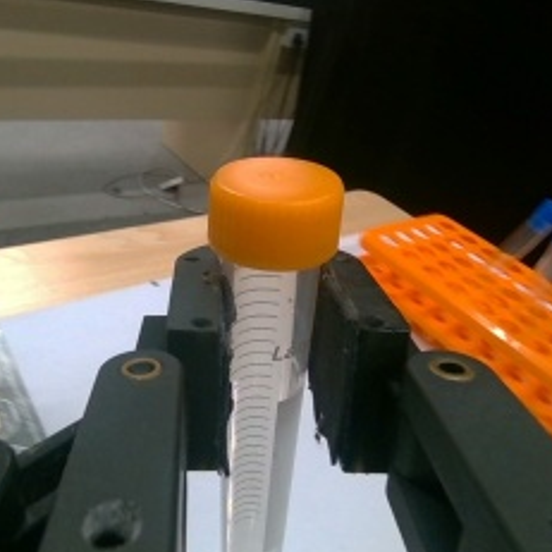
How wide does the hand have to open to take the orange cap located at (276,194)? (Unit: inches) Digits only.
0.9
